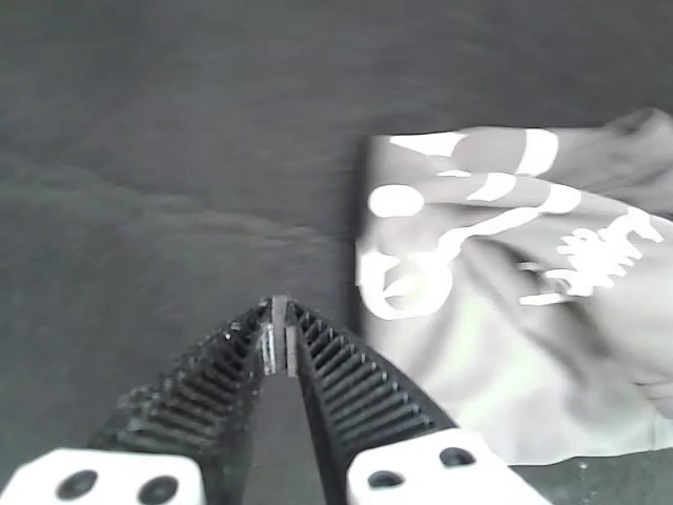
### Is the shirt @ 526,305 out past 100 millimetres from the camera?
yes

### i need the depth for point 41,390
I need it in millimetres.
It's roughly 203 millimetres from the lens.

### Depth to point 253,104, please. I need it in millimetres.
171 millimetres, roughly.

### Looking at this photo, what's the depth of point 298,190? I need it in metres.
Point 298,190 sits about 0.182 metres away.

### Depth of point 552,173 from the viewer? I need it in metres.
Roughly 0.182 metres.

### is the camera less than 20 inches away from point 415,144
yes

